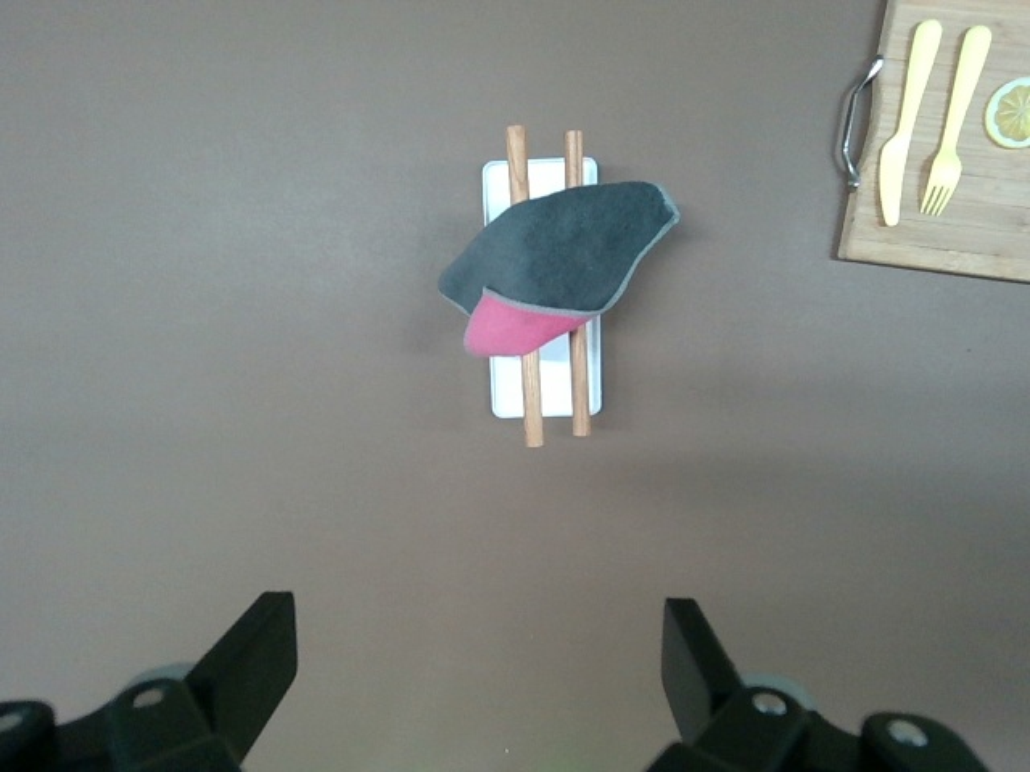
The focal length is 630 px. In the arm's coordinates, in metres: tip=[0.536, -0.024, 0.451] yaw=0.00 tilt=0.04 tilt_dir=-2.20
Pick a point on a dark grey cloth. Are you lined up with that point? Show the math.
Dark grey cloth: at (564, 250)
Where the gripper would land: (519, 404)
Gap right in the image ≈ 0.038 m
Gap up in the image ≈ 0.132 m
Image right, in the arm's axes = (cos(yaw), sin(yaw)) = (cos(0.00), sin(0.00)) = (1.000, 0.000)
Image up, in the arm's axes = (-sin(yaw), cos(yaw)) = (0.000, 1.000)
Move = gap right · image right + gap up · image up = 0.038 · (1.000, 0.000) + 0.132 · (0.000, 1.000) = (0.038, 0.132) m
Target = tip + move = (0.536, -0.024) + (0.038, 0.132) = (0.574, 0.108) m
Distance to move = √(0.038² + 0.132²) = 0.137 m
Lined up (within 0.02 m)? 0.137 ≥ 0.02, so no
